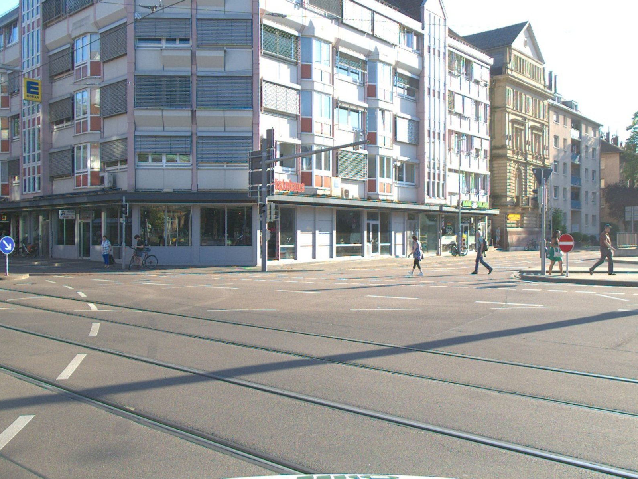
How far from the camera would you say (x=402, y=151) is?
4639 centimetres

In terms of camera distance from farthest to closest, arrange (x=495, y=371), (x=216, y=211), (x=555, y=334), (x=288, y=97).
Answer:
(x=216, y=211) → (x=288, y=97) → (x=555, y=334) → (x=495, y=371)

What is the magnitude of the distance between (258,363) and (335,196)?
101ft

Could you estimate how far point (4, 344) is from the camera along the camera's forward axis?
9.56 m

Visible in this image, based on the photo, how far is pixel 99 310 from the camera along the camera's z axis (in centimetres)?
1386

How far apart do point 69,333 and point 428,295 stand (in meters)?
9.20

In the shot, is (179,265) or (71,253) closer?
(179,265)

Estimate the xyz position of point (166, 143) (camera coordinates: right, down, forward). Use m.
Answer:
(-8.10, -4.82, 34.06)

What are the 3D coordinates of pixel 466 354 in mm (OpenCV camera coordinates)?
(1997, 1487, 8742)

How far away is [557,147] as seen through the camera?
7653cm

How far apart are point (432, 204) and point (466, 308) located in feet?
113

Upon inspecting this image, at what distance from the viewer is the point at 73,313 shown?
13371mm

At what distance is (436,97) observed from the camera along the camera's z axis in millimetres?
49020

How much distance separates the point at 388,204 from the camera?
42751mm

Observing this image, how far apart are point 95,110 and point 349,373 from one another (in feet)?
120

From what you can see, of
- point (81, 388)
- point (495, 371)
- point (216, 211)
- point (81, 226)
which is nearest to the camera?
point (81, 388)

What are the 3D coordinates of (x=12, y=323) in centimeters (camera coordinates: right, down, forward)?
(-566, 148, 1183)

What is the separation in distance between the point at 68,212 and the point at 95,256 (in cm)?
327

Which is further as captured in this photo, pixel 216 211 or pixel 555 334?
pixel 216 211

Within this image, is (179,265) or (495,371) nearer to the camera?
(495,371)

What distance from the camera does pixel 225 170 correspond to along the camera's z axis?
3434 centimetres

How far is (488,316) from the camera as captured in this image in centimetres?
1235

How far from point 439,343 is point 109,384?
4845 mm
